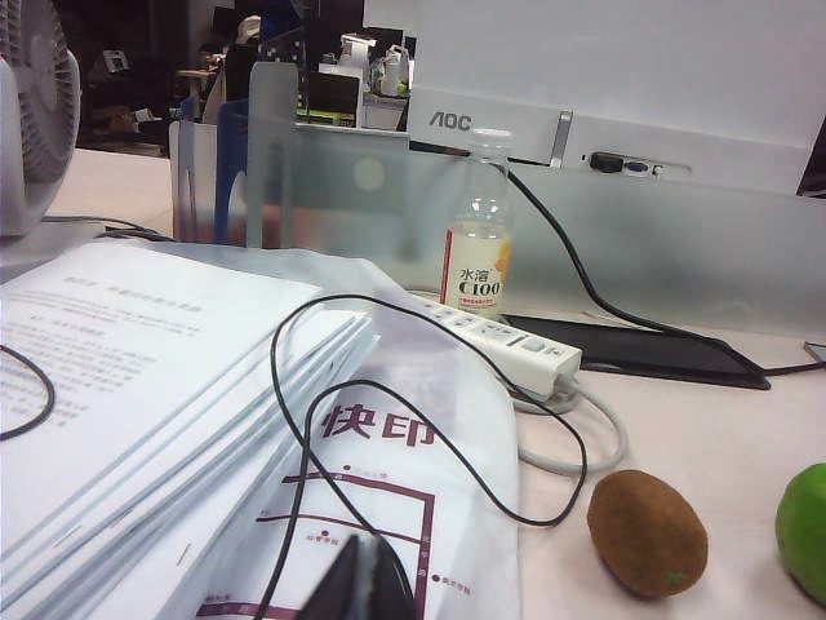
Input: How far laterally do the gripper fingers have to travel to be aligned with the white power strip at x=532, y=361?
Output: That's 9.4 centimetres right.
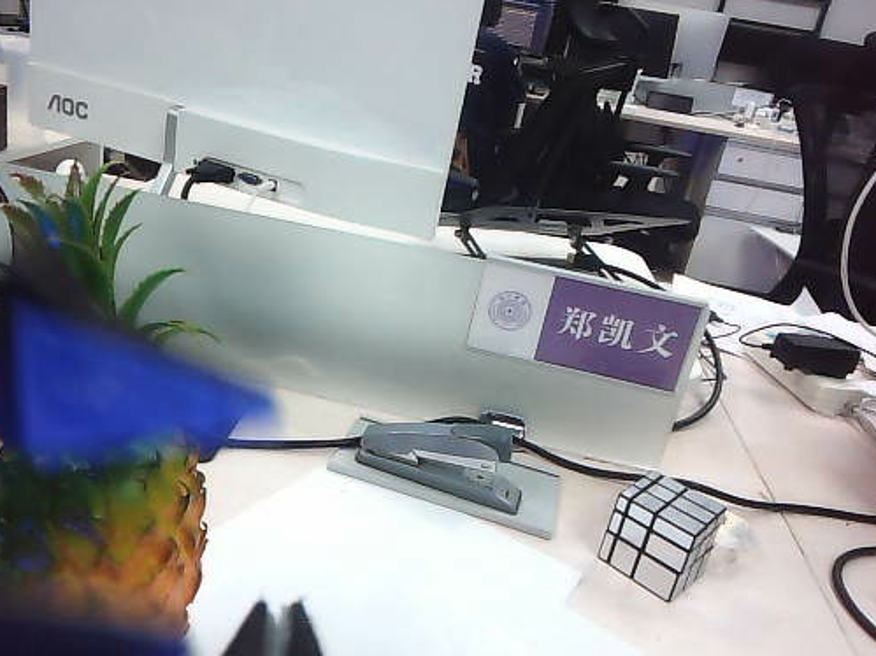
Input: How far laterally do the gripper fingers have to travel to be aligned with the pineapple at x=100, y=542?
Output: That's 9.1 centimetres left.
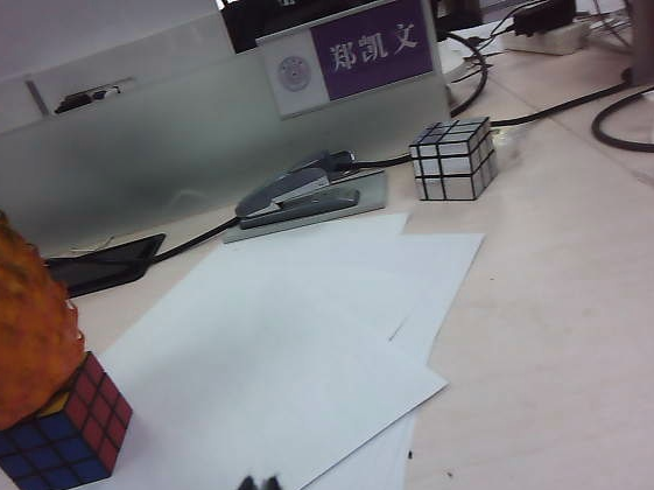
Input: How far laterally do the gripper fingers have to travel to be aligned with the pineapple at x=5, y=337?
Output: That's 14.9 centimetres left.
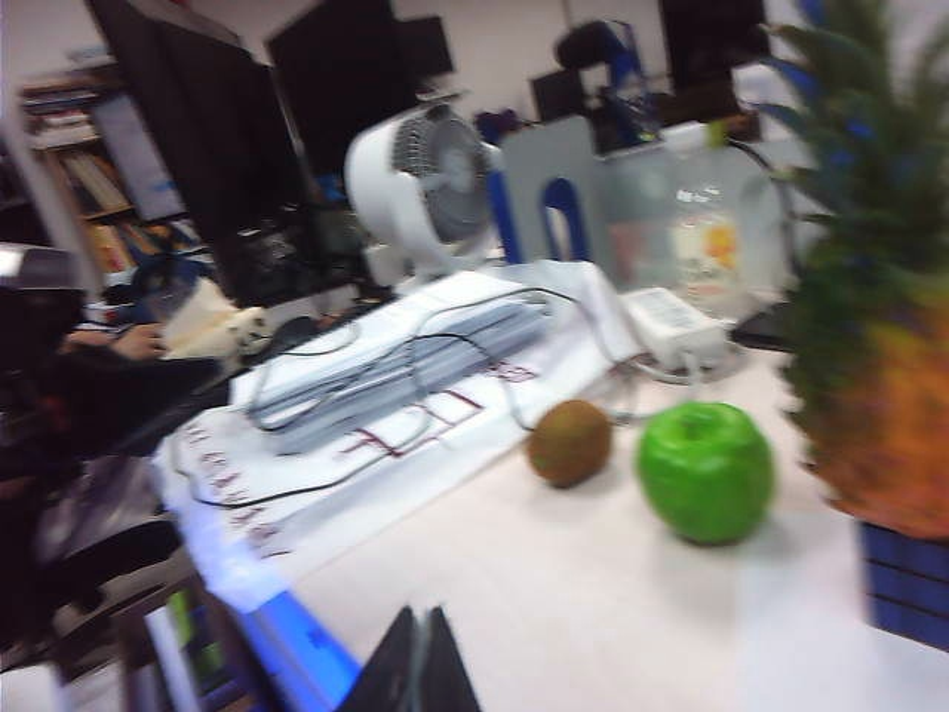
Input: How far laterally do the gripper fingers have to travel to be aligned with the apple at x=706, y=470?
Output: That's 12.5 centimetres right.
